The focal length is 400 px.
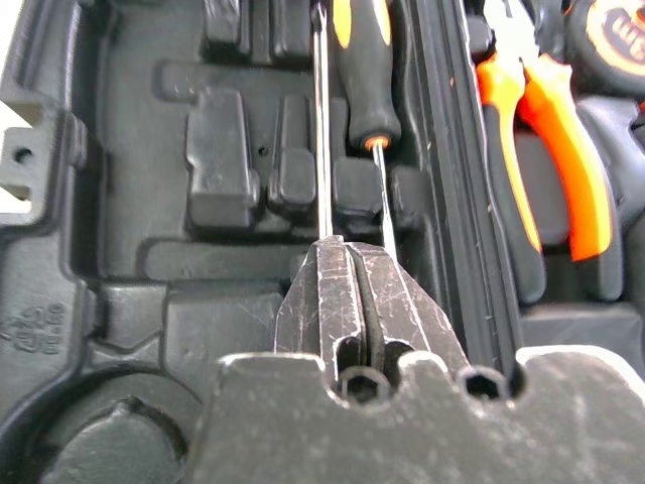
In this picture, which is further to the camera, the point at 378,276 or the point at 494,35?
the point at 494,35

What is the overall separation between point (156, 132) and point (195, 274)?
5.8 centimetres

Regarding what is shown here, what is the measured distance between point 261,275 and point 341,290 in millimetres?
71

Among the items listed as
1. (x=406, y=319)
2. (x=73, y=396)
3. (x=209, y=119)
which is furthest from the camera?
(x=209, y=119)

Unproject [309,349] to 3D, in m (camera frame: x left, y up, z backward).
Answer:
(0.001, -0.017, -0.063)

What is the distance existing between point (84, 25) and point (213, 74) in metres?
0.049

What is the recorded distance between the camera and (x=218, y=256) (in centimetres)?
13.7

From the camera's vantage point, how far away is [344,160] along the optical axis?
146 mm

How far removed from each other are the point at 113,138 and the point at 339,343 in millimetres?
126

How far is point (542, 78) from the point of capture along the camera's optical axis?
167 mm

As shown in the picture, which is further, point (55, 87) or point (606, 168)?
point (606, 168)

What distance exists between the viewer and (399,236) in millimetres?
150

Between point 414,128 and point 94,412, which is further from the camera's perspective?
point 414,128

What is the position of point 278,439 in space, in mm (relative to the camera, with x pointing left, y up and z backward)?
(4, -21, -41)

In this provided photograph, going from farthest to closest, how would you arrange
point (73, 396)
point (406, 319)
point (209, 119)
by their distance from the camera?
point (209, 119), point (73, 396), point (406, 319)

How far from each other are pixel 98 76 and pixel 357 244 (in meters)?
0.126

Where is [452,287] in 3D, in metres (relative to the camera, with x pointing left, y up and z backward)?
(-0.047, -0.017, -0.139)

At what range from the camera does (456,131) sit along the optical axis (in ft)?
0.499

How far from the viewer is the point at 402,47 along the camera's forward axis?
0.167m

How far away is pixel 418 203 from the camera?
14.8 cm

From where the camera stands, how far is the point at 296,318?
71 millimetres

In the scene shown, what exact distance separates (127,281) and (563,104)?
0.183 meters

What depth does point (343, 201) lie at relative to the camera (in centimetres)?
14.1
